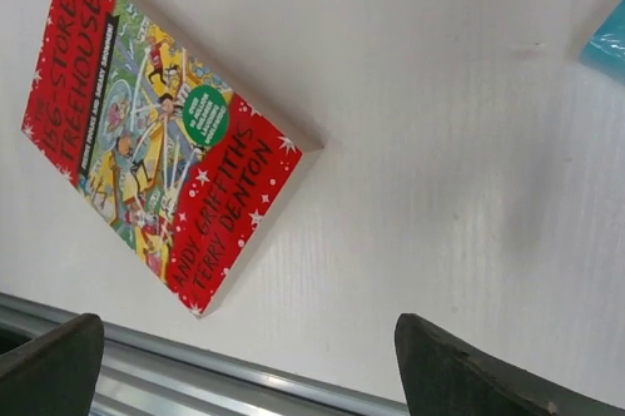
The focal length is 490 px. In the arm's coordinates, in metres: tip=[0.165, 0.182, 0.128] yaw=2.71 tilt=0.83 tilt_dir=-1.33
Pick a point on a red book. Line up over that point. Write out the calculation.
Red book: at (164, 148)
Going straight down, the gripper lands at: (386, 245)
Offset right in the image ≈ -0.128 m
Offset up in the image ≈ 0.044 m
Image right, in the arm's axes = (cos(yaw), sin(yaw)) = (cos(2.71), sin(2.71)) = (-0.908, 0.418)
Image up, in the arm's axes = (-sin(yaw), cos(yaw)) = (-0.418, -0.908)
Move = offset right · image right + offset up · image up = -0.128 · (-0.908, 0.418) + 0.044 · (-0.418, -0.908) = (0.098, -0.093) m
Goal = tip + move = (0.165, 0.182) + (0.098, -0.093) = (0.263, 0.089) m
Length of the move = √(0.098² + (-0.093)²) = 0.135 m
Lined up to begin with (within 0.02 m)? 0.135 ≥ 0.02, so no
